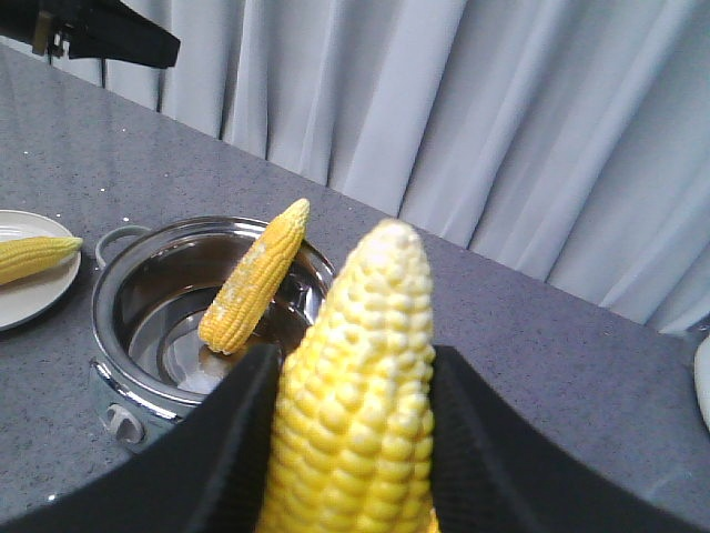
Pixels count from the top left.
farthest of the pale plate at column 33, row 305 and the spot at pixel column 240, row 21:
The spot at pixel column 240, row 21
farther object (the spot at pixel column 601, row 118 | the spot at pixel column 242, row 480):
The spot at pixel column 601, row 118
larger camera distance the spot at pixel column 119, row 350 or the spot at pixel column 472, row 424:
The spot at pixel column 119, row 350
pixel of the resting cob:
column 33, row 255
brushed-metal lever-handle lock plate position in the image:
Not visible
